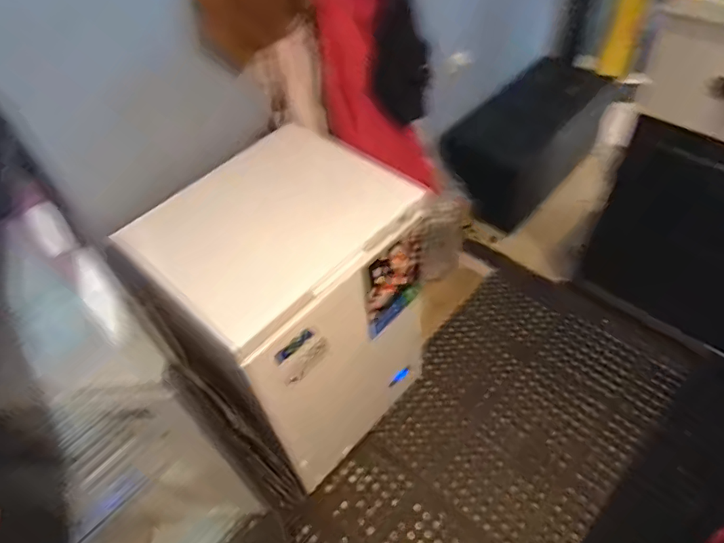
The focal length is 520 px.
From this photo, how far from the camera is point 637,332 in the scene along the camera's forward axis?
1.666 metres

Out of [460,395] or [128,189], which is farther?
[460,395]

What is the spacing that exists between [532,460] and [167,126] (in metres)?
1.365

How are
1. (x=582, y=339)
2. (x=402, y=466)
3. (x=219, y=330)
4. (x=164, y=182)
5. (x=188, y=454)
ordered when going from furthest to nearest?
1. (x=582, y=339)
2. (x=402, y=466)
3. (x=219, y=330)
4. (x=164, y=182)
5. (x=188, y=454)

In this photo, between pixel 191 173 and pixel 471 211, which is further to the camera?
pixel 471 211

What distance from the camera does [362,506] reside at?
1511 mm

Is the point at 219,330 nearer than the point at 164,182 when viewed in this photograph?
No

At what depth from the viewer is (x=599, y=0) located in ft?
6.771

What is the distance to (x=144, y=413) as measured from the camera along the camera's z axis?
102.2cm

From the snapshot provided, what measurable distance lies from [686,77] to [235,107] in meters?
1.067

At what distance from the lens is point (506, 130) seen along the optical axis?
1997 millimetres

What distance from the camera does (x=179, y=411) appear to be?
1.045 meters

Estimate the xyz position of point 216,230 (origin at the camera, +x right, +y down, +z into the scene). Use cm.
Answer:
(-36.5, -10.3, 130.4)

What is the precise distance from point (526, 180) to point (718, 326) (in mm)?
891

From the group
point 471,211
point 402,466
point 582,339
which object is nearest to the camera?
point 402,466

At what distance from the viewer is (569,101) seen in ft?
6.250

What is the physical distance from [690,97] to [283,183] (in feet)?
3.336

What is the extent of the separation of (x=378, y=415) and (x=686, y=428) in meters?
0.872

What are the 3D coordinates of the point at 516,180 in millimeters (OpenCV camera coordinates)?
(622, -369, 2091)

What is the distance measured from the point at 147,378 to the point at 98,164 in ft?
1.397

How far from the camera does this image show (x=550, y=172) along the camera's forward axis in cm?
211.2

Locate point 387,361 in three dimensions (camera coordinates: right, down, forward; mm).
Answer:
(77, 269, 1560)

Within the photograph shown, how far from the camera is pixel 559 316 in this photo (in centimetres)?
180.5
